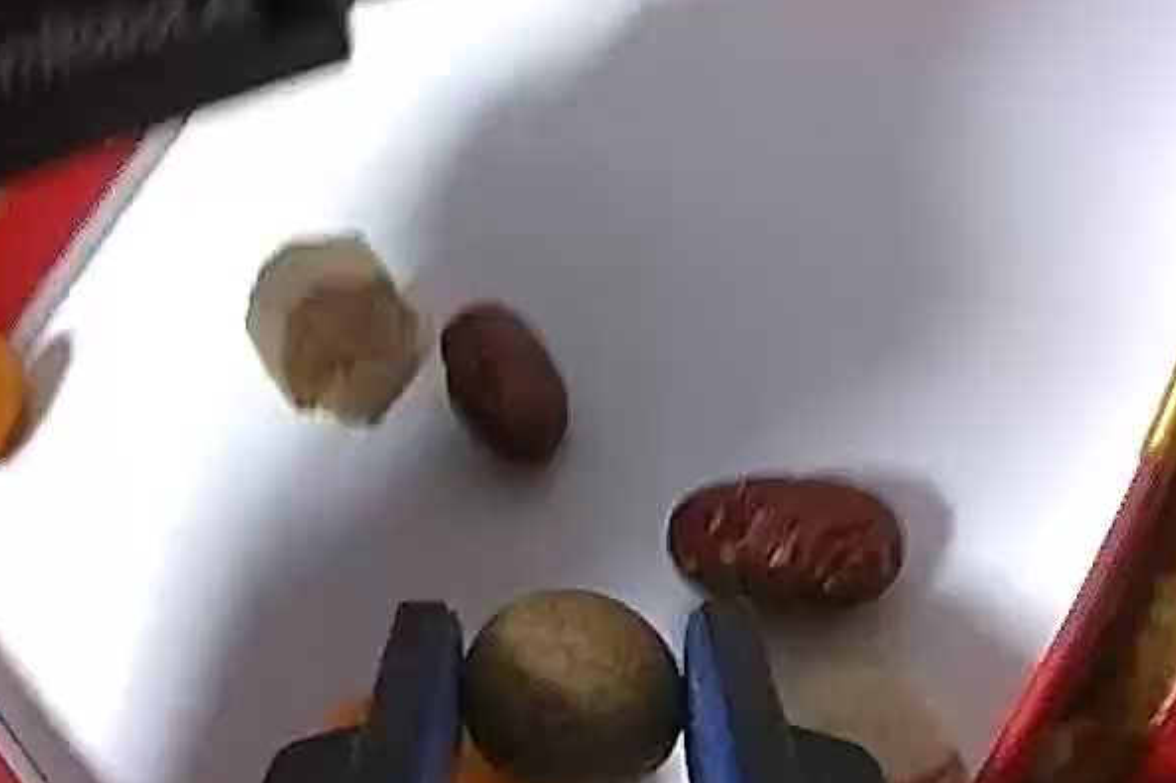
If the camera had to face away from the beige chunk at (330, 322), which way would it rotate, left or right?
(A) right (B) left

(A) right

Which way should the beige chunk slide to reach the farther side edge of the photo, left or right?
(A) left (B) right

(B) right

